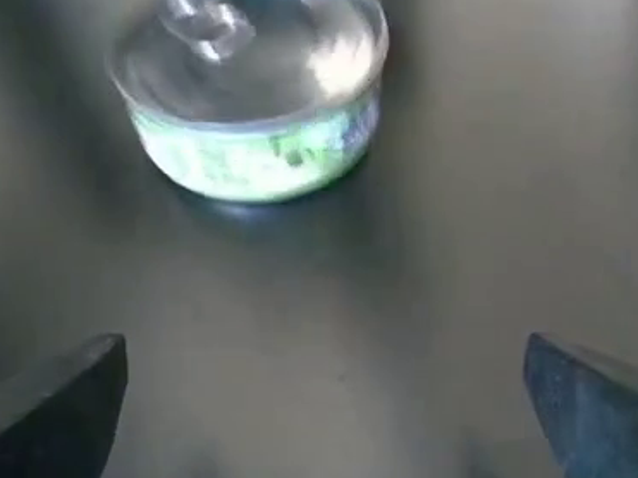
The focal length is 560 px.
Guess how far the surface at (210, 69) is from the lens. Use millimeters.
169 millimeters
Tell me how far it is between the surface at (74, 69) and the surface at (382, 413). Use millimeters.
179 millimeters
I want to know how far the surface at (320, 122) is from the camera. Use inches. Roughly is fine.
6 inches
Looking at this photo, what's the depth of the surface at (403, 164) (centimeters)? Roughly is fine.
19 centimeters
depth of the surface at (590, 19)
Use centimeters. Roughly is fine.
22 centimeters
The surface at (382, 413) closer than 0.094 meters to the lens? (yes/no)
no
